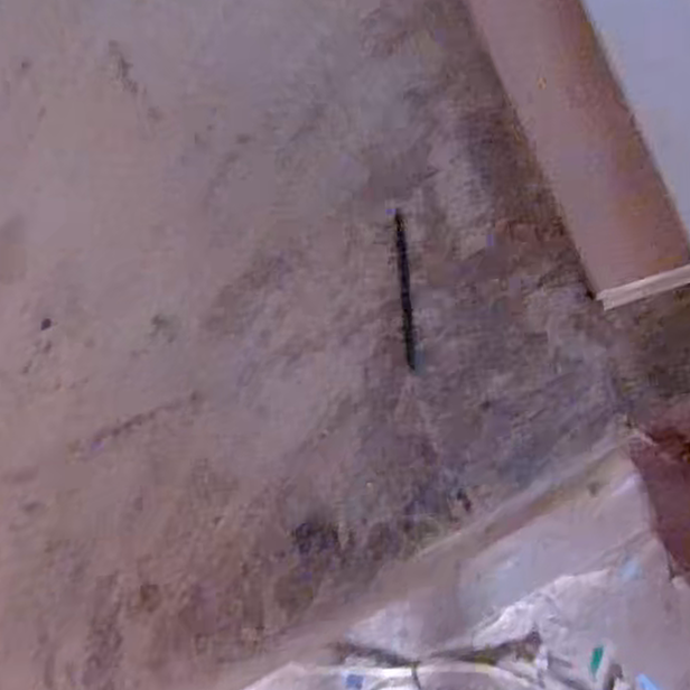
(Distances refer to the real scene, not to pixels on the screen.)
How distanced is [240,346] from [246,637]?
8.73 inches

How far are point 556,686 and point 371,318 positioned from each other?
0.914 m

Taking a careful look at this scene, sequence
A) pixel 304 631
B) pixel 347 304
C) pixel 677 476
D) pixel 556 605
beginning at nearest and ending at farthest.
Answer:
pixel 677 476, pixel 304 631, pixel 347 304, pixel 556 605

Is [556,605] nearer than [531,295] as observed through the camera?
No

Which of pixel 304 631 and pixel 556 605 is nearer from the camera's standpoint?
pixel 304 631

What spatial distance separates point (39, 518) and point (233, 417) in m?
0.160

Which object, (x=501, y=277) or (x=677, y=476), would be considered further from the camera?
(x=501, y=277)

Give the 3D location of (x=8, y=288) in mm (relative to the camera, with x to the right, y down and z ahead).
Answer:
(-293, -50, 772)

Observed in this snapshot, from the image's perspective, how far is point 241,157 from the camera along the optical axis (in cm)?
79.2

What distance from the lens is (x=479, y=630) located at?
1.392 m

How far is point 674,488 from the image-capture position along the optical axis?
1.702ft

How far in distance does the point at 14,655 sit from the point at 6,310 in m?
0.282

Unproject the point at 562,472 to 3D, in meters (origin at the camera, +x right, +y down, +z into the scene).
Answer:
(0.170, 0.099, 0.668)

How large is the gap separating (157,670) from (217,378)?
0.711ft

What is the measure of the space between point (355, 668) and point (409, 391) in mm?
828

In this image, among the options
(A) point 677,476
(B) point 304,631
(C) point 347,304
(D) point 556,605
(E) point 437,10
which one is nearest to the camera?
(A) point 677,476

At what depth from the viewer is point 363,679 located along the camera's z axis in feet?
4.462

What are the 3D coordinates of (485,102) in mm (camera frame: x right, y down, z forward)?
(126, -217, 753)

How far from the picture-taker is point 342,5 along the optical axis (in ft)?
2.740

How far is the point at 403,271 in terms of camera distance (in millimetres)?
711

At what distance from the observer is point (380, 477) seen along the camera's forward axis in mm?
659

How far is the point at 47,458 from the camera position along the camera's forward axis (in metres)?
0.689

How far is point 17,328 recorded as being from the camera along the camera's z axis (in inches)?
29.45
